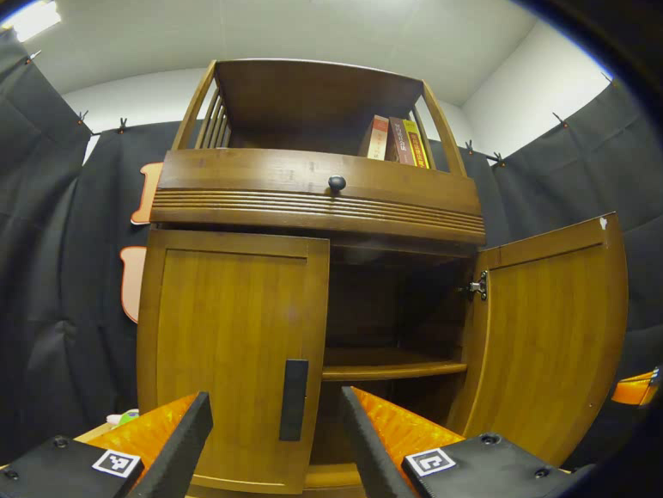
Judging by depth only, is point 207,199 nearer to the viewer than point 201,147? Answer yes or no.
yes

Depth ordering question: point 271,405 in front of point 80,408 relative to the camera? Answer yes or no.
yes

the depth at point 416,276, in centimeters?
about 70.0 cm

